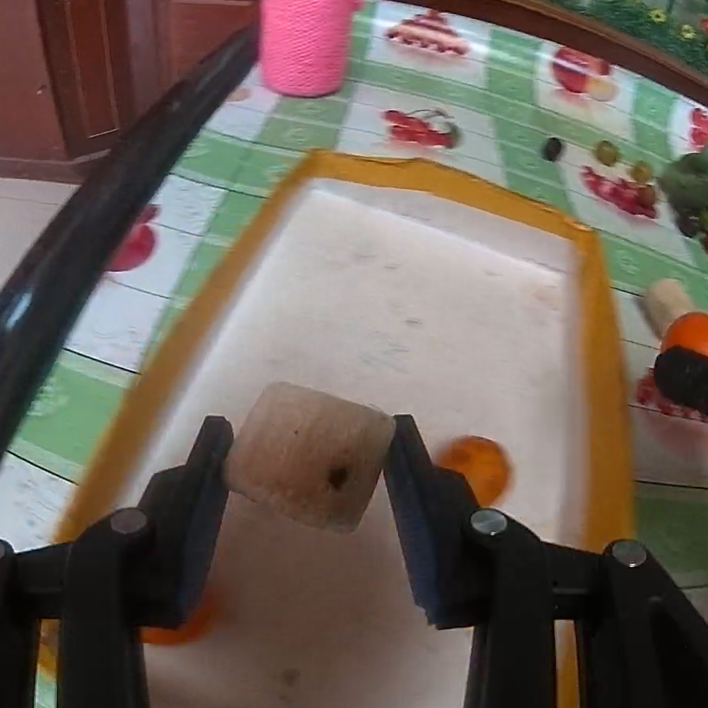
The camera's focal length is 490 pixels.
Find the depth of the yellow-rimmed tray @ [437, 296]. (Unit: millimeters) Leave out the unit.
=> 261
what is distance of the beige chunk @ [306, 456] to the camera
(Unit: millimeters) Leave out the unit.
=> 93
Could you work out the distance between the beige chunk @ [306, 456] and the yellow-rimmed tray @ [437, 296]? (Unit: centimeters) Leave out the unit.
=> 18.6
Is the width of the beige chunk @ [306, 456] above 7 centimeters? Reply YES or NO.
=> NO
